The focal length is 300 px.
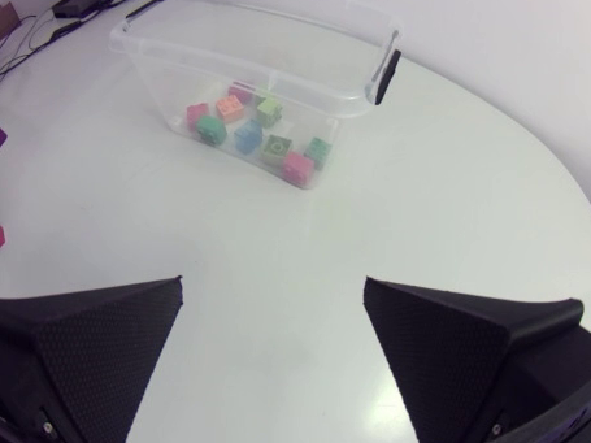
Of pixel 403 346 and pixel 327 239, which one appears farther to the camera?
pixel 327 239

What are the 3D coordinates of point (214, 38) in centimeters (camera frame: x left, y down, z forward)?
(11.8, -27.5, 37.1)

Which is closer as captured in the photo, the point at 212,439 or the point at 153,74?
the point at 212,439

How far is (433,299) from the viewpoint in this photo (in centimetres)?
6.6

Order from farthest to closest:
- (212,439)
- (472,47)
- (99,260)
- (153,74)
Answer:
(472,47), (99,260), (153,74), (212,439)

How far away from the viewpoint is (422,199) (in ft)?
1.21

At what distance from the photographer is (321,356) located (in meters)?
0.28

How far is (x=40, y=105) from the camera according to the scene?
0.41m

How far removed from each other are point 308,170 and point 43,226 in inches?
14.96

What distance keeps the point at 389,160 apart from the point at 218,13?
1.053ft

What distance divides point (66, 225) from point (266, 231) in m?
0.28

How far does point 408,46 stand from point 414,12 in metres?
0.08

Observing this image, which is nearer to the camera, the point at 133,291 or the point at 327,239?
the point at 133,291

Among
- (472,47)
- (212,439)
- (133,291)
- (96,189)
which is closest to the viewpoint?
(133,291)

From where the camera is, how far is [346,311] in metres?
0.30

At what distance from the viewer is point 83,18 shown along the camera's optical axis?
0.57 metres

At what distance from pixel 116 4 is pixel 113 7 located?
0.01m

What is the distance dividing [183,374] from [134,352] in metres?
0.24

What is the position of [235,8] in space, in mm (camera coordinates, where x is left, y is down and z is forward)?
(77, -289, 319)

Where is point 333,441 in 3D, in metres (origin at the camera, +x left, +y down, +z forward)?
(-0.043, 0.229, 0.244)

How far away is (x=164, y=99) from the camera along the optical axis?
0.32m

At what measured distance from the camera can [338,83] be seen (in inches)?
14.36

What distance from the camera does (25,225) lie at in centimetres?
30.7
